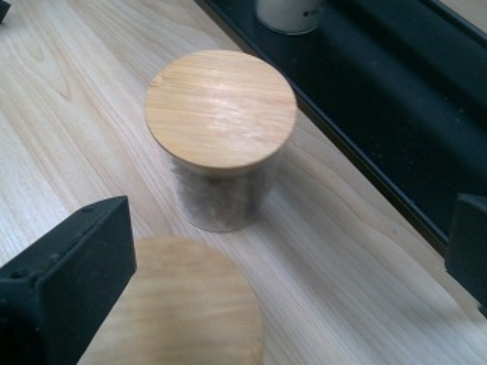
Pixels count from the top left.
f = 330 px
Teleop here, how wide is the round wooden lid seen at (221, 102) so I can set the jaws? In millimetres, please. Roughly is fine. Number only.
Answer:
65
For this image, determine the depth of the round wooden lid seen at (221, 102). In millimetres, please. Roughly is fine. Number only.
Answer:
147
